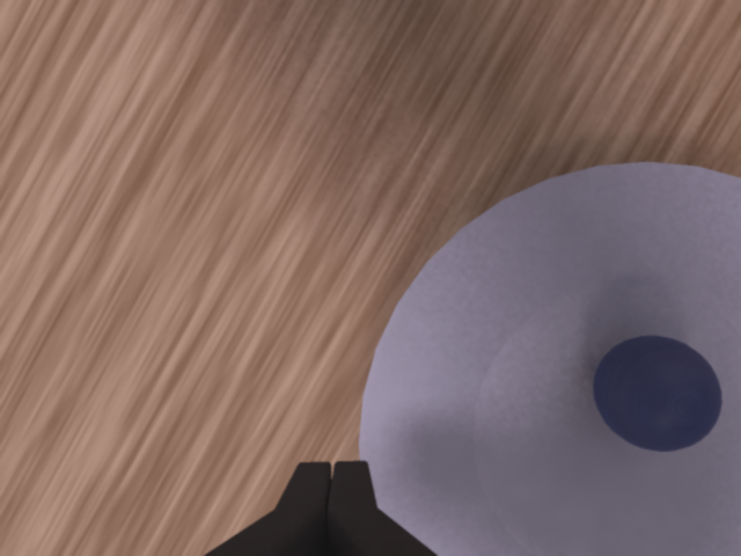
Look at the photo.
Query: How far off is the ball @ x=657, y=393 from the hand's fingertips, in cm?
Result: 11.8 cm.
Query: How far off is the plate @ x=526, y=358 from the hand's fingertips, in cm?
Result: 11.7 cm.
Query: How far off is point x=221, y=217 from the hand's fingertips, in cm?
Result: 13.5 cm.
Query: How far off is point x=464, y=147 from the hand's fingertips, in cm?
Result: 15.2 cm.
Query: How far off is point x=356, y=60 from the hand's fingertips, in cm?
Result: 17.4 cm.
